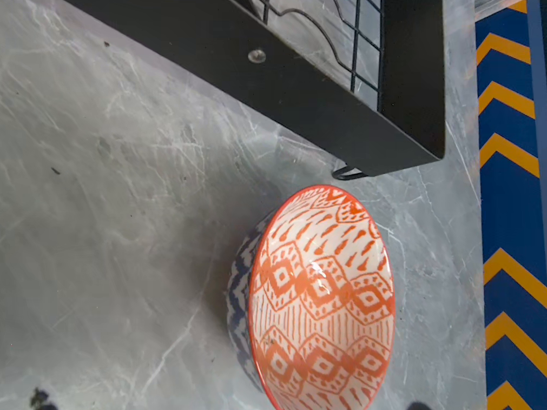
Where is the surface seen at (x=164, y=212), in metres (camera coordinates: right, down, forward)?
(-0.060, 0.004, 0.191)

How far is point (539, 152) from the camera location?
55.2cm

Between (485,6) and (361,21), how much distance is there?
0.45 meters

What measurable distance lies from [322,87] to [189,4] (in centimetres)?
7.4

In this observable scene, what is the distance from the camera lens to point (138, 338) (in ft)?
0.57

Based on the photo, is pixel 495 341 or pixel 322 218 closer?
pixel 322 218

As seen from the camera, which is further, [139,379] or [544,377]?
[544,377]

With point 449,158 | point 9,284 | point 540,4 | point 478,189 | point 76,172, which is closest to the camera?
point 9,284

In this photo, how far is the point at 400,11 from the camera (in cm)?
31.7

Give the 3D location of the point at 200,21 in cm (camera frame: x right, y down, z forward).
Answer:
(-3.1, -7.2, 15.3)

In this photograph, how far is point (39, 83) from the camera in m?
0.16

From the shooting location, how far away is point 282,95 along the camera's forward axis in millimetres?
196

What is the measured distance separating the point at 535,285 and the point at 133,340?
53.4cm

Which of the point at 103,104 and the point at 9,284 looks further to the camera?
the point at 103,104

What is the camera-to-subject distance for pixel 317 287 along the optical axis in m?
0.24

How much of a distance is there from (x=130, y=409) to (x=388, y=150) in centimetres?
20.2

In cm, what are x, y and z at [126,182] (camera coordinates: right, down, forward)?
(-7.5, -1.1, 17.8)

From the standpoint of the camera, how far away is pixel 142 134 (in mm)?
188

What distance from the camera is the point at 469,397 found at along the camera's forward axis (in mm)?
423

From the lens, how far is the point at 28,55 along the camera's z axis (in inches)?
6.06

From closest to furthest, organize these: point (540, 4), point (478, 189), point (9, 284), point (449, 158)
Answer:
point (9, 284), point (449, 158), point (478, 189), point (540, 4)

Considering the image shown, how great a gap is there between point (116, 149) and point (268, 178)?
0.342ft

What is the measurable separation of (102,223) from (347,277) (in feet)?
0.51
